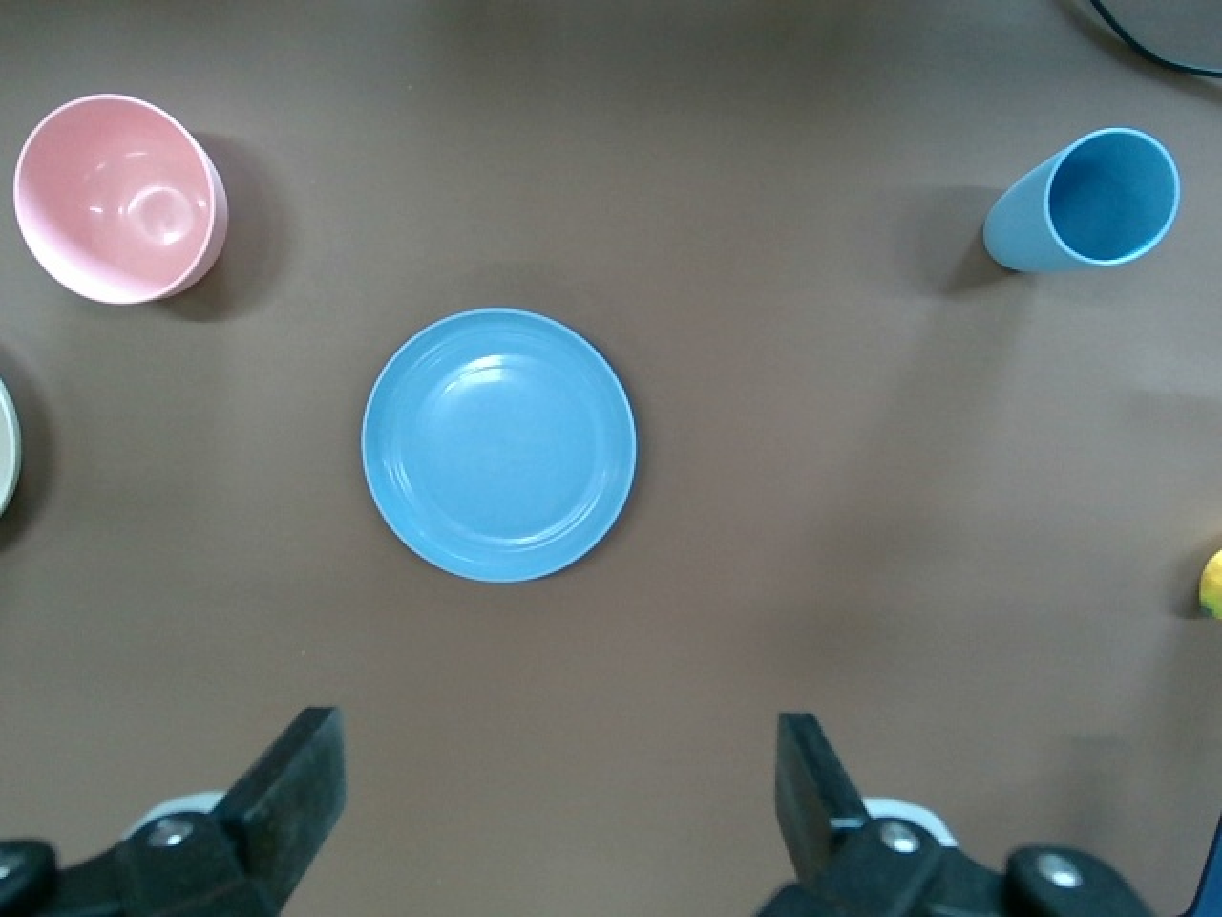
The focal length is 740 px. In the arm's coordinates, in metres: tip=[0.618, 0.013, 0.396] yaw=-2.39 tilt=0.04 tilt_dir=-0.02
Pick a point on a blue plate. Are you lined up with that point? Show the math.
Blue plate: pixel (499, 438)
Spot straight below the gripper: (611, 497)
Gap right in the picture ≈ -0.084 m
Gap up in the picture ≈ 0.043 m
Picture right, in the arm's axes = (cos(yaw), sin(yaw)) = (cos(-2.39), sin(-2.39)) = (-0.731, -0.683)
Picture up, in the arm's axes = (-sin(yaw), cos(yaw)) = (0.683, -0.731)
Move = gap right * picture right + gap up * picture up = -0.084 * (-0.731, -0.683) + 0.043 * (0.683, -0.731) = (0.091, 0.026) m
Goal = tip + move = (0.618, 0.013) + (0.091, 0.026) = (0.709, 0.039) m
Length of the move = sqrt(0.091^2 + 0.026^2) = 0.095 m
Lined up (within 0.02 m)? 0.095 >= 0.02, so no
